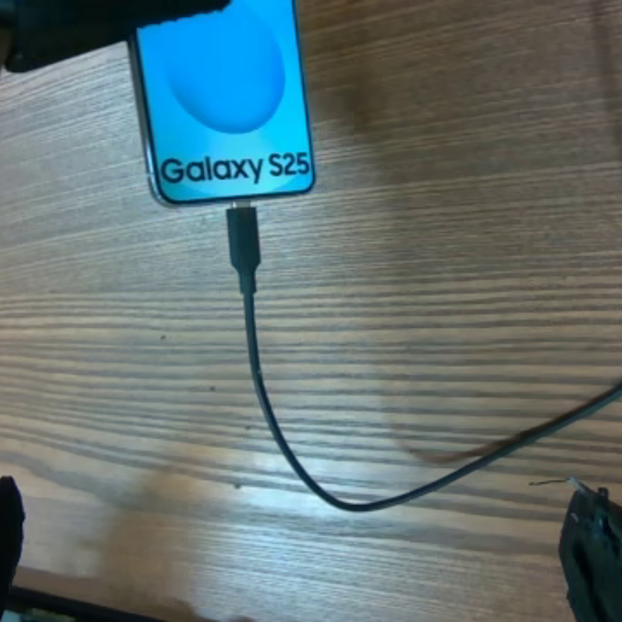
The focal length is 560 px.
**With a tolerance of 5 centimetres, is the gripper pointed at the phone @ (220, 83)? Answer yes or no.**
no

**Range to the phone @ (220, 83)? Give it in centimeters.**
approx. 20.5 centimetres

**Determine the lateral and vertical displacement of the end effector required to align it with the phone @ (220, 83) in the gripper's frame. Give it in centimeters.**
left 2.8 centimetres and up 6.1 centimetres

